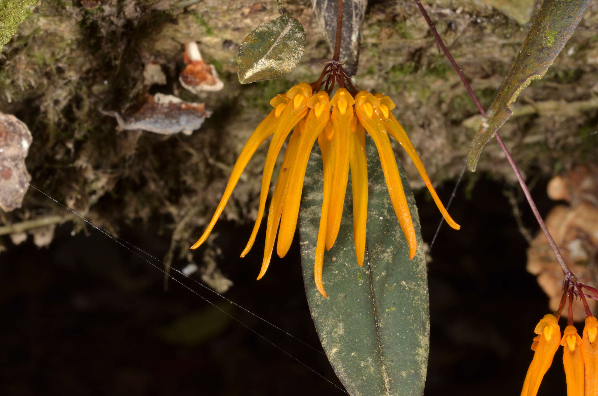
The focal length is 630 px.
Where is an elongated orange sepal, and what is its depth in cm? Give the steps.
Position in the image: (277, 143)
Opposite edges: (242, 256), (302, 82)
Span in pixels = √((302 − 242)² + (256 − 82)²) = 184 px
Physical span ≈ 2.8 cm
Distance = focal length × physical span ÷ span in pixels = 630 × 2.8 ÷ 184 = 9.6 cm
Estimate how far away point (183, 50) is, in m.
0.137
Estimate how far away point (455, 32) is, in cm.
13.6
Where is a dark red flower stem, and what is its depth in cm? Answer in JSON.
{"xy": [570, 308], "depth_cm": 10.3}
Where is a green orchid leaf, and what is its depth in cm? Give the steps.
Position in the image: (271, 50)
Opposite edges: (238, 80), (300, 22)
Span in pixels = √((300 − 238)² + (80 − 22)²) = 85 px
Physical span ≈ 1.4 cm
Distance = focal length × physical span ÷ span in pixels = 630 × 1.4 ÷ 85 = 10.4 cm
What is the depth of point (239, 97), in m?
0.154
